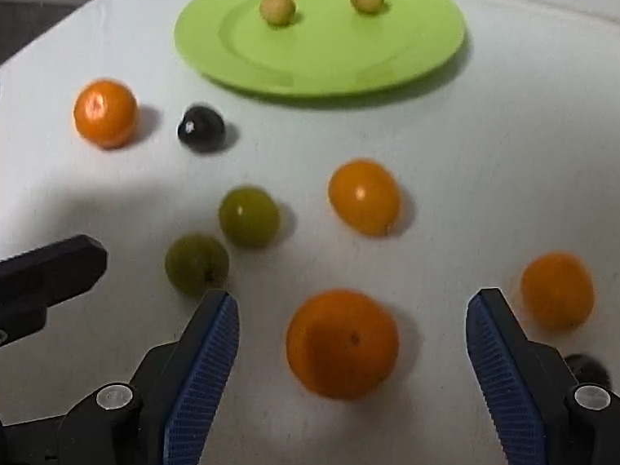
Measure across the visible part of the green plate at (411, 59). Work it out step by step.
True size ≈ 21.6 cm
Edges: (172, 33), (467, 33)
Size in the image = 467 − 172 = 295 px
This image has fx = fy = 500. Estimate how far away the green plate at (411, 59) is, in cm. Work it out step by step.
Depth = focal length × true size / size in the image = 500 × 21.6 / 295 = 36.6 cm
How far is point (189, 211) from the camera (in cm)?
24.5
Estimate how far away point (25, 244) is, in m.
0.222
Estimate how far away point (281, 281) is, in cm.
21.6
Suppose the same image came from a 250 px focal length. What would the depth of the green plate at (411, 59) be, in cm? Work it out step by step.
Depth = focal length × true size / size in the image = 250 × 21.6 / 295 = 18.3 cm
